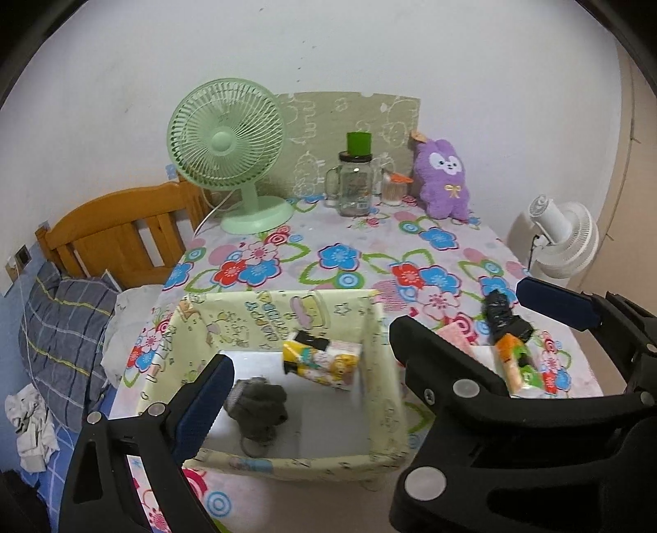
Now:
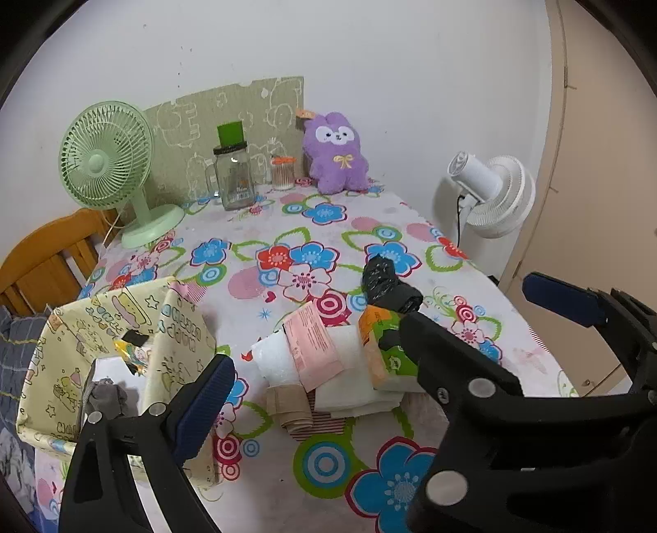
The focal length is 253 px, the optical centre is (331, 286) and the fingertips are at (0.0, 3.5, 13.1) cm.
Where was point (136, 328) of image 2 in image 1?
[308, 329]
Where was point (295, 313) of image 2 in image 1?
[441, 330]
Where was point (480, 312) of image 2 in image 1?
[558, 346]
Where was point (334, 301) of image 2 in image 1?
[464, 323]
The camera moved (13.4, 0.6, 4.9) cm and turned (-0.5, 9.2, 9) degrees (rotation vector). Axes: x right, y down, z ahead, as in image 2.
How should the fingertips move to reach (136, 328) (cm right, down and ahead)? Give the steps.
In image 1: (308, 329)
Lens distortion: too large to triangulate
Estimated depth ≈ 19.1 cm
Right of the camera ≈ -19.0 cm
Down from the camera ≈ 4.1 cm
Offset = (right, down, depth) - fingertips = (-19.0, 4.1, 19.1) - (0.0, 3.5, 13.1) = (-19.0, 0.6, 6.0) cm
Between the fingers? no
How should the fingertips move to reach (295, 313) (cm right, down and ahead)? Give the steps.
In image 1: (441, 330)
Lens distortion: too large to triangulate
Estimated depth ≈ 26.0 cm
Right of the camera = (x - centre x) × depth / focal length = (295 - 331) × 26.0 / 253 = -3.7 cm
Down from the camera = (y - centre y) × depth / focal length = (313 - 286) × 26.0 / 253 = 2.8 cm
Offset = (right, down, depth) - fingertips = (-3.7, 2.8, 26.0) - (0.0, 3.5, 13.1) = (-3.7, -0.7, 12.9) cm
Between the fingers? no
